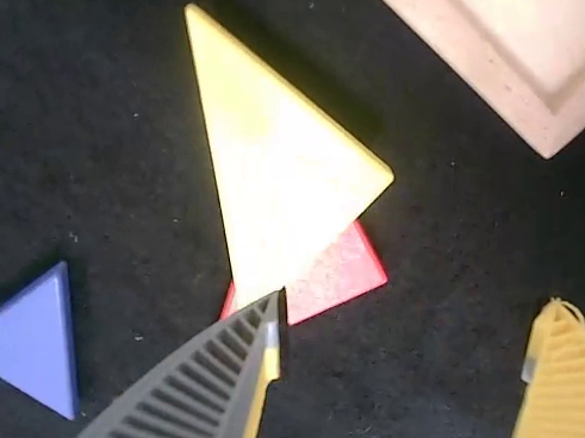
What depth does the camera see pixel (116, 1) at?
134 mm

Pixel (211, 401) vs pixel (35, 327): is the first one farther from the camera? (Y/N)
N

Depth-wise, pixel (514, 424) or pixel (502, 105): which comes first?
pixel (502, 105)

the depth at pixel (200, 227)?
169 mm

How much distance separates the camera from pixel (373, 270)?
172 mm

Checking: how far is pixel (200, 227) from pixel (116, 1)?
67 mm

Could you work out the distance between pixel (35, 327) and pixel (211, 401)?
106 mm

